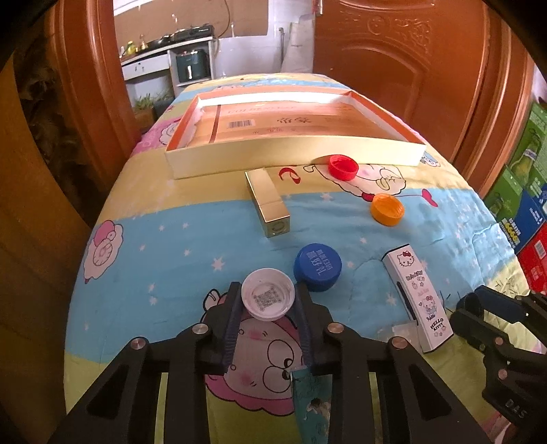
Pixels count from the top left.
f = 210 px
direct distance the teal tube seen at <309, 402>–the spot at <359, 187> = 179 millimetres.
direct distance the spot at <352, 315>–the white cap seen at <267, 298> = 54 millimetres.
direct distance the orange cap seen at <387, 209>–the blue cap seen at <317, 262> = 85 millimetres.
